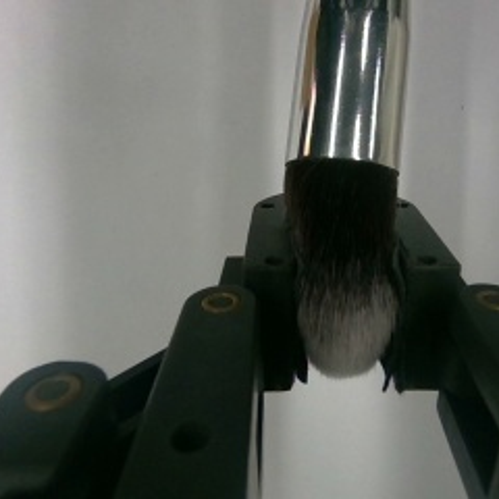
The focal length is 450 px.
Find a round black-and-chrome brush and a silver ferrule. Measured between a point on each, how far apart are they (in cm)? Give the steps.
Round black-and-chrome brush: at (344, 144), depth ≈ 8.4 cm
Silver ferrule: at (346, 117), depth ≈ 8.3 cm
Gap across the image ≈ 0.5 cm
Depth gap = 8.4 − 8.3 = 0.1 cm
Total distance = √(gap across the image² + depth gap²) = √(0.5² + 0.1²) = 0.5 cm
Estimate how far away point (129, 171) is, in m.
0.17
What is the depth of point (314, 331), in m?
0.09
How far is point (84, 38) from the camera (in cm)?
16.9
